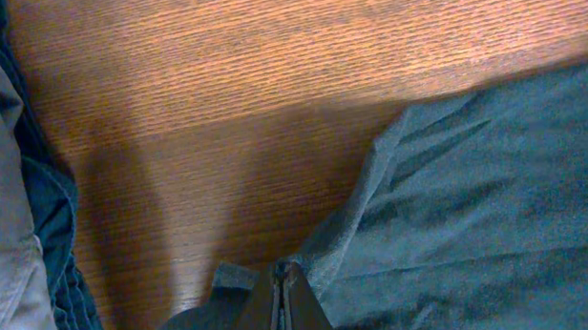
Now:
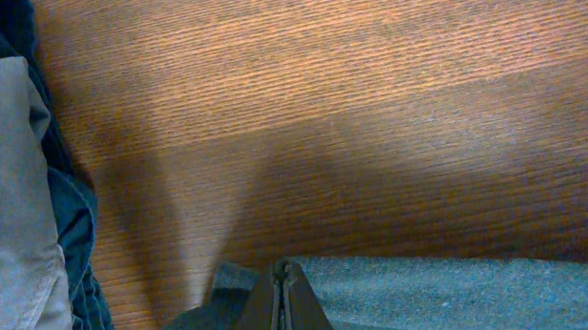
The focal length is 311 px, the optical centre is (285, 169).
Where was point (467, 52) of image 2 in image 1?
[452, 34]
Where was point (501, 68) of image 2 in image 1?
[486, 49]
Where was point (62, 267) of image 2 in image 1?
[39, 258]
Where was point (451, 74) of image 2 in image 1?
[436, 56]
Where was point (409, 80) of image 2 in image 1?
[394, 63]
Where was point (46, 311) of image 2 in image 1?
[22, 302]
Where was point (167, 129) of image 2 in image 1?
[148, 116]
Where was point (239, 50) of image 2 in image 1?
[219, 33]
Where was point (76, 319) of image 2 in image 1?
[60, 311]
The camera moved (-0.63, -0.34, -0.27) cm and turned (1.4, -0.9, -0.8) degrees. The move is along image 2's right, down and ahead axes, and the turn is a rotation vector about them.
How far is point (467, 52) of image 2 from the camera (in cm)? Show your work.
Match in image 1: (452, 34)
Lens distortion: small
With the camera's turn undone = (452, 34) rotated by (-1.4, 0.9, 0.8) degrees = (458, 44)
Parallax in x = 458 - 467 = -9 px, too small to triangulate
Depth ≈ 17.1 cm
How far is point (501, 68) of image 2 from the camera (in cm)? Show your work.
Match in image 1: (486, 49)
Lens distortion: small
With the camera's turn undone = (486, 49) rotated by (-1.4, 0.9, 0.8) degrees = (493, 59)
Parallax in y = 59 - 68 = -9 px, too small to triangulate
Depth ≈ 17.0 cm
